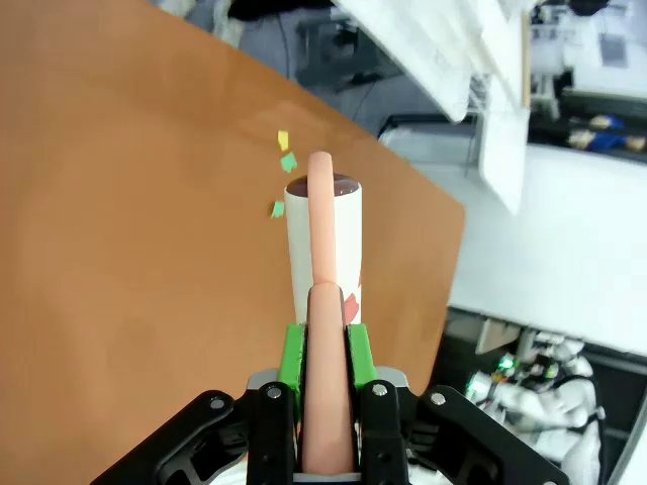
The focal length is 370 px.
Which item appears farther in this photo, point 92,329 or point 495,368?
point 495,368

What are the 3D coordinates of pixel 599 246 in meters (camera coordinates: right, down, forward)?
(1.158, -0.010, 1.221)

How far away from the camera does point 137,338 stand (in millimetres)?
374

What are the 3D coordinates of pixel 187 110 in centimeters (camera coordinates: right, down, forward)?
(-15.1, -15.5, 37.5)

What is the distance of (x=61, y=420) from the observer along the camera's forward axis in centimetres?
30.5

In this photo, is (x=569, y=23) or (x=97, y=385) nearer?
(x=97, y=385)

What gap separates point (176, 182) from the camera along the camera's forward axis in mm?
383

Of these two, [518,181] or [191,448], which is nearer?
[191,448]

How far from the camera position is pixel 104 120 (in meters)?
0.307

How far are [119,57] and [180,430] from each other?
0.368 metres

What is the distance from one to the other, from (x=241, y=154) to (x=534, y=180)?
1455mm

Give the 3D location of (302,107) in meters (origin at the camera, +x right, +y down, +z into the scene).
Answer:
(-0.028, -0.203, 0.504)

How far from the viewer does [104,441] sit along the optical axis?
34.8 cm

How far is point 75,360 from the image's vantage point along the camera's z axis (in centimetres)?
31.8

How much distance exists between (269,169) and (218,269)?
0.148m

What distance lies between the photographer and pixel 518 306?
142.1 cm

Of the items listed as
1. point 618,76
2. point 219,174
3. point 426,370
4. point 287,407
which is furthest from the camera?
point 618,76

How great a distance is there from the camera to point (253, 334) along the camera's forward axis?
505mm

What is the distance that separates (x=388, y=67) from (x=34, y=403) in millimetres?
1503

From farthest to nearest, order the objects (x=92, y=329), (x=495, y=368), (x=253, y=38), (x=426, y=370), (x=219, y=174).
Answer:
(x=495, y=368) → (x=253, y=38) → (x=426, y=370) → (x=219, y=174) → (x=92, y=329)

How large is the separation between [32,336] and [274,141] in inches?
14.94

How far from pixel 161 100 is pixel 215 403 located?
35.4 cm

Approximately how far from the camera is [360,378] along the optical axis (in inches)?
4.58
